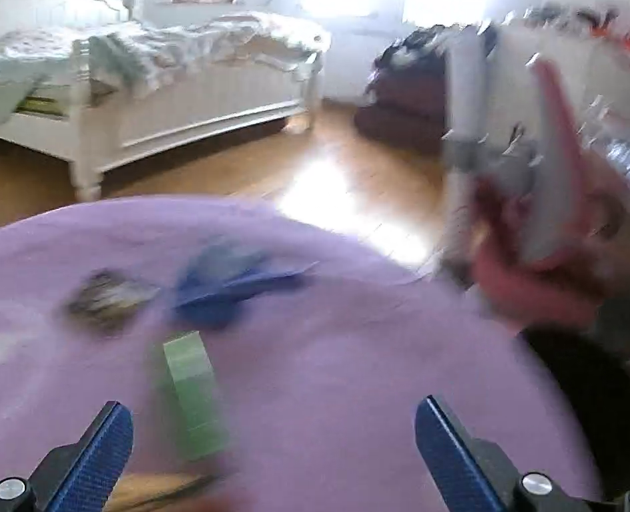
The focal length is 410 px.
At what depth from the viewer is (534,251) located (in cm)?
67.6

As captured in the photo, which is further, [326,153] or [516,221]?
[326,153]

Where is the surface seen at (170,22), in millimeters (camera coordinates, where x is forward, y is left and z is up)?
(3443, 1352, 2361)

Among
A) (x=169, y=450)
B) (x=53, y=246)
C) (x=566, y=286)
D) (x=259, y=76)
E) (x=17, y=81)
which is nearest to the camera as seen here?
(x=169, y=450)

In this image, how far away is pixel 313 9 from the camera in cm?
346.2

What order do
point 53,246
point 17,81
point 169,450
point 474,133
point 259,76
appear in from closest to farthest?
point 169,450
point 53,246
point 474,133
point 17,81
point 259,76

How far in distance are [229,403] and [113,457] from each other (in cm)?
13.8

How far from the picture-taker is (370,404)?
0.233 meters

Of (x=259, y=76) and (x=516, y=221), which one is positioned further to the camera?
(x=259, y=76)

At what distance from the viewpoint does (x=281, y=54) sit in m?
2.260

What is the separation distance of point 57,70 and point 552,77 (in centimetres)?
172.7

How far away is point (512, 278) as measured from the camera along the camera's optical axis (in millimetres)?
716

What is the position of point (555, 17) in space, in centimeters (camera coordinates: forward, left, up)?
(189.0, -149.6, 148.7)

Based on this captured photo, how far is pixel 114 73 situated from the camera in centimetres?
133.1

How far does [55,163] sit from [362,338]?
7.337 ft

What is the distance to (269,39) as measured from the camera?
208.3 cm

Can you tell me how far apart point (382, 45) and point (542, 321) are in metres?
3.303

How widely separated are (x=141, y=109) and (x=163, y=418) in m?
1.652

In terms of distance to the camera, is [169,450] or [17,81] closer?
[169,450]

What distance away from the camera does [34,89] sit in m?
1.467

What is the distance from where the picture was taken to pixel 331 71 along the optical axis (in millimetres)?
3606

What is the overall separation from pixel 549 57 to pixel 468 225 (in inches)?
74.70

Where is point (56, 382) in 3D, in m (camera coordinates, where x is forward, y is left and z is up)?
(0.205, 0.155, -0.074)
